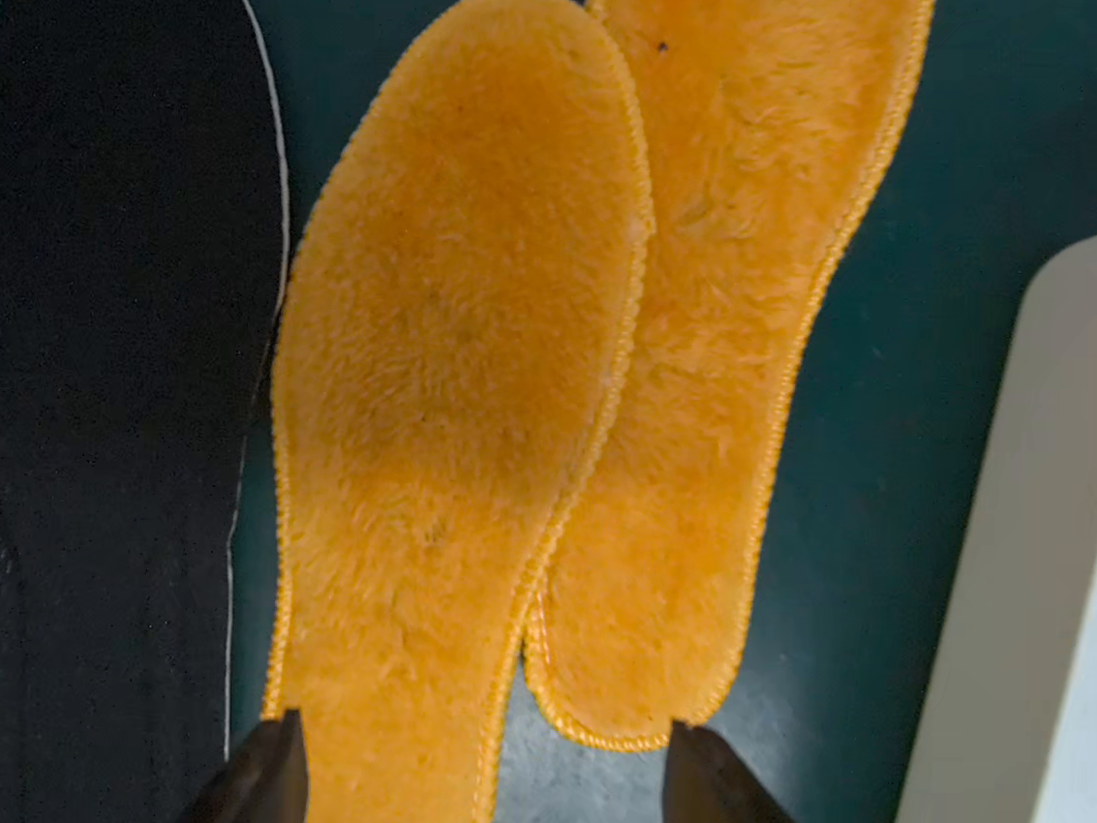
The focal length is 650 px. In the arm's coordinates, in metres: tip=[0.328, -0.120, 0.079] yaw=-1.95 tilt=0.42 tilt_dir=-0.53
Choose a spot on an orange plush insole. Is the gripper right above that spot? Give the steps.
Orange plush insole: at (453, 386)
Going straight down, the gripper lands at: (475, 619)
Offset right in the image ≈ -0.005 m
Offset up in the image ≈ 0.050 m
Image right, in the arm's axes = (cos(yaw), sin(yaw)) = (cos(-1.95), sin(-1.95)) = (-0.370, -0.929)
Image up, in the arm's axes = (-sin(yaw), cos(yaw)) = (0.929, -0.370)
Move = offset right · image right + offset up · image up = -0.005 · (-0.370, -0.929) + 0.050 · (0.929, -0.370) = (0.048, -0.014) m
Goal = tip + move = (0.328, -0.120) + (0.048, -0.014) = (0.376, -0.134) m
Length of the move = √(0.048² + (-0.014)²) = 0.050 m
Lined up (within 0.02 m)? 0.050 ≥ 0.02, so no
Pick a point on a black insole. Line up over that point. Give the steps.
Black insole: at (93, 336)
Going straight down, the gripper lands at: (475, 619)
Offset right in the image ≈ -0.086 m
Offset up in the image ≈ 0.060 m
Image right, in the arm's axes = (cos(yaw), sin(yaw)) = (cos(-1.95), sin(-1.95)) = (-0.370, -0.929)
Image up, in the arm's axes = (-sin(yaw), cos(yaw)) = (0.929, -0.370)
Move = offset right · image right + offset up · image up = -0.086 · (-0.370, -0.929) + 0.060 · (0.929, -0.370) = (0.088, 0.058) m
Goal = tip + move = (0.328, -0.120) + (0.088, 0.058) = (0.416, -0.062) m
Length of the move = √(0.088² + 0.058²) = 0.105 m
Lined up already (within 0.02 m)? 0.105 ≥ 0.02, so no
